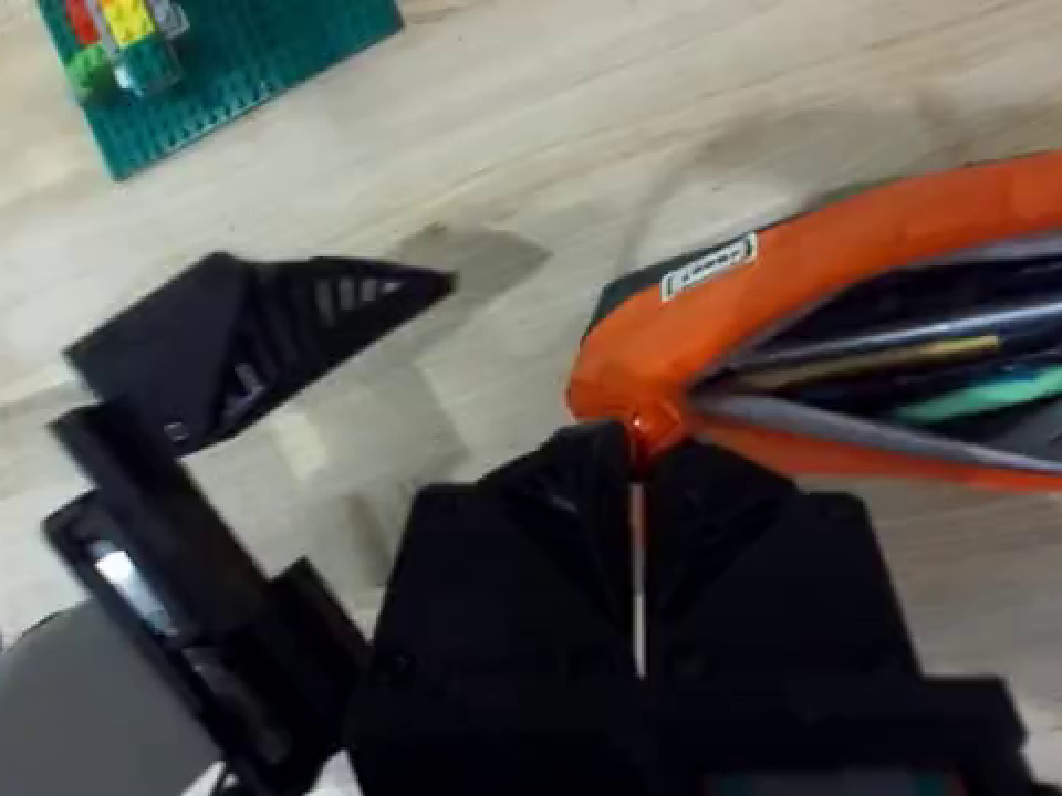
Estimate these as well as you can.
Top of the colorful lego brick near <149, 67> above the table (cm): 6.8
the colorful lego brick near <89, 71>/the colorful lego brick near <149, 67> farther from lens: colorful lego brick near <89, 71>
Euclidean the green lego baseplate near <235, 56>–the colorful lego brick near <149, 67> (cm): 6.8
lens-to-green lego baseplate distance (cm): 35.6
